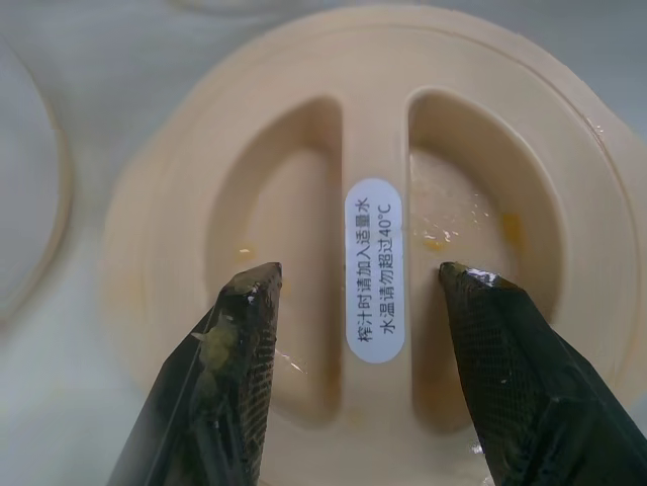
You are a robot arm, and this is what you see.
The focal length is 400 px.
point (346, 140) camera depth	4 inches.
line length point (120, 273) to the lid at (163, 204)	1 inch.
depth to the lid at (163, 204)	4 inches.
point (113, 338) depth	4 inches.
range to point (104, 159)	5 inches.
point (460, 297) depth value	4 inches.
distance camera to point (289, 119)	4 inches.
